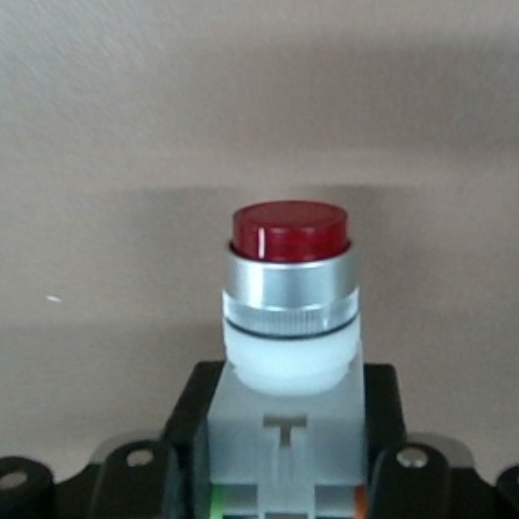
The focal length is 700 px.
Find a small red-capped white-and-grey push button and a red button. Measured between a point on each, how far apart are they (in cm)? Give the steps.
Small red-capped white-and-grey push button: at (292, 270), depth ≈ 13.4 cm
Red button: at (292, 230), depth ≈ 13.4 cm
Offset in the image plane ≈ 0.8 cm
Depth offset = 13.4 − 13.4 = 0.0 cm
Distance = √(offset in the image plane² + depth offset²) = √(0.8² + 0.0²) = 0.8 cm
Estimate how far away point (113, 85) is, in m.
0.176
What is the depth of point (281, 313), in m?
0.136
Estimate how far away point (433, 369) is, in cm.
19.5
